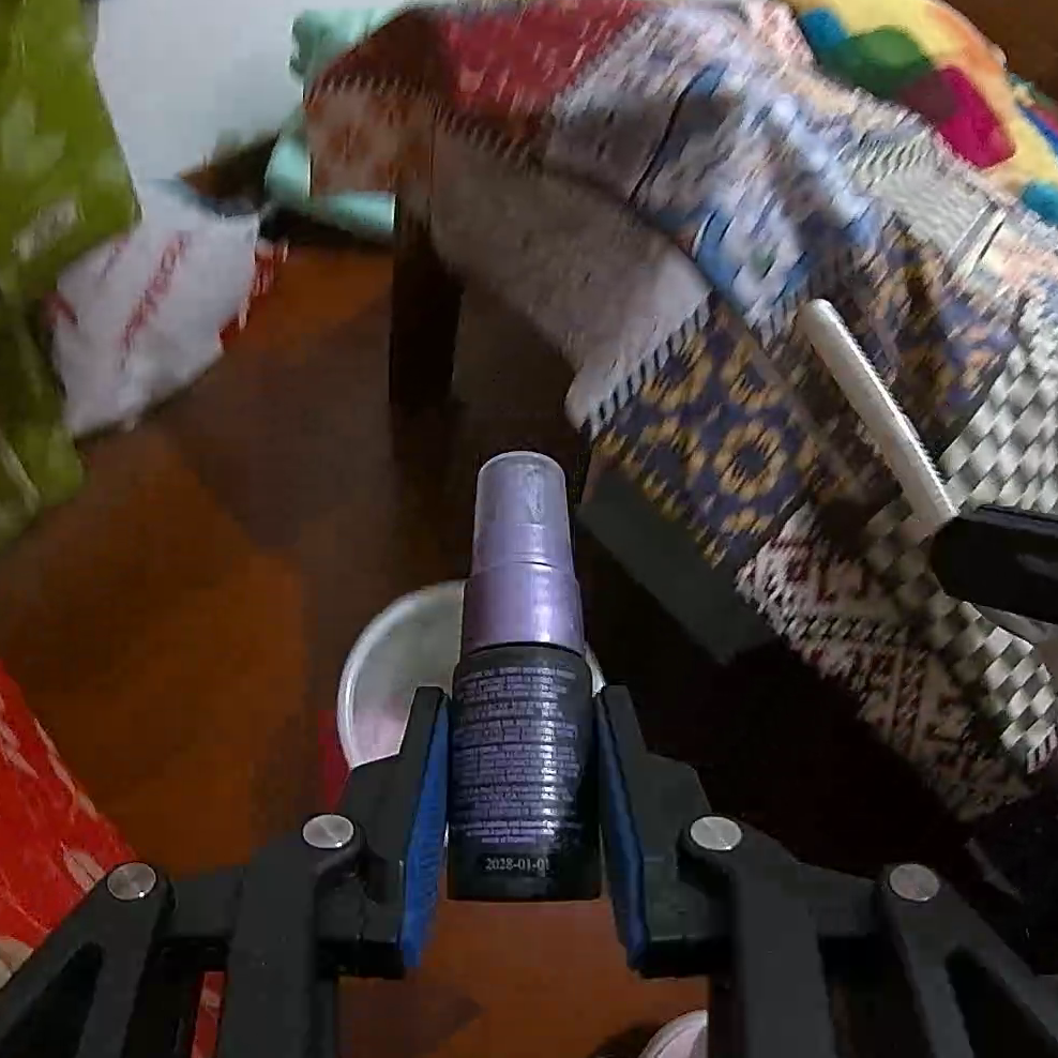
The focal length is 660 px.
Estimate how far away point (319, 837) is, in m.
0.07
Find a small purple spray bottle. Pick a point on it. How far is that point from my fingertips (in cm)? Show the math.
Where the fingertips would meet: pixel (523, 715), depth ~ 13.1 cm
Small purple spray bottle: pixel (522, 711), depth ~ 10.2 cm
Ahead = object depth - fingertip depth = 10.2 - 13.1 = -2.9 cm
Right of the fingertips ~ 0.0 cm
Down from the fingertips ~ -0.8 cm
Distance = sqrt(ahead**2 + right**2 + down**2) = sqrt((-2.9)**2 + 0.0**2 + (-0.8)**2) = 3.0 cm
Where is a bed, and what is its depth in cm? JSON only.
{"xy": [900, 304], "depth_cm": 30.7}
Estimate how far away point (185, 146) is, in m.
0.78
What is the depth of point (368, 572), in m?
0.67
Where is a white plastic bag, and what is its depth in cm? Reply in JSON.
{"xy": [150, 304], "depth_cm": 62.0}
